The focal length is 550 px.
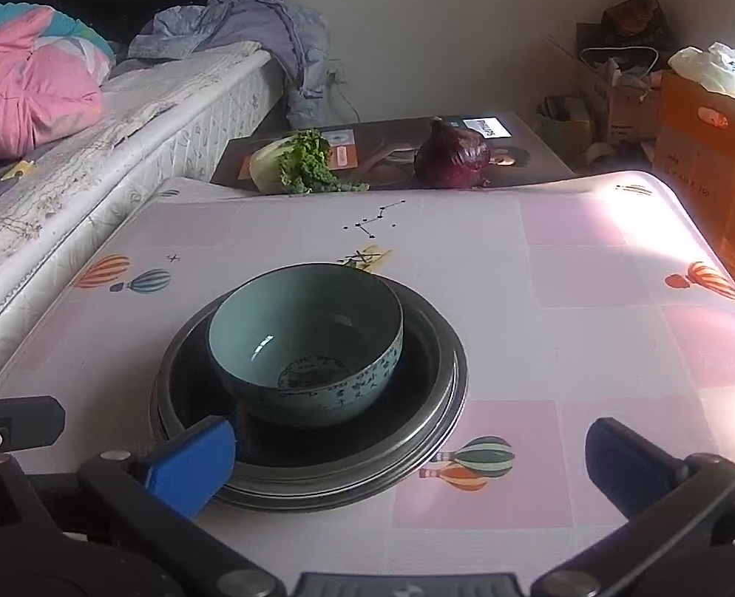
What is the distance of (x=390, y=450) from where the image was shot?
10.37 inches

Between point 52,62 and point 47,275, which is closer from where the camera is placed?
point 47,275

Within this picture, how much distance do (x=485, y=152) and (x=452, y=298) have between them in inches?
12.53

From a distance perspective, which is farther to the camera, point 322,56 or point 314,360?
point 322,56

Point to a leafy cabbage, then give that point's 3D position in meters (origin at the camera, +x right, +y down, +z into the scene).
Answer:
(293, 160), at (-0.097, -0.179, 0.701)

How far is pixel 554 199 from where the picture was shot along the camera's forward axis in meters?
0.576

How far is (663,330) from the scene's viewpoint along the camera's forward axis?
384 millimetres

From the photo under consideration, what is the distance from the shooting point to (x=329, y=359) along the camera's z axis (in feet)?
1.187

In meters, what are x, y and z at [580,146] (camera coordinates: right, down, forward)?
(0.665, -0.480, 1.600)

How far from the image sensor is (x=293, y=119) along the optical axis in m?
1.814

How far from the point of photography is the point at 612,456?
0.352ft

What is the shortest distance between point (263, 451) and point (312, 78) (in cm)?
145.3

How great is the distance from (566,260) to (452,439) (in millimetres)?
230

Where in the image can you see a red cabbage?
(454, 153)

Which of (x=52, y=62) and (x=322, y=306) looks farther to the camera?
(x=52, y=62)

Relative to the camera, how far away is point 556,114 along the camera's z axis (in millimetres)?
1713

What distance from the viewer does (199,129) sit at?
110.1 cm

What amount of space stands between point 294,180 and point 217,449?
608 millimetres

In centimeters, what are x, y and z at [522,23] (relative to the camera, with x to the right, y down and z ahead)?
(52.4, -95.7, 169.4)
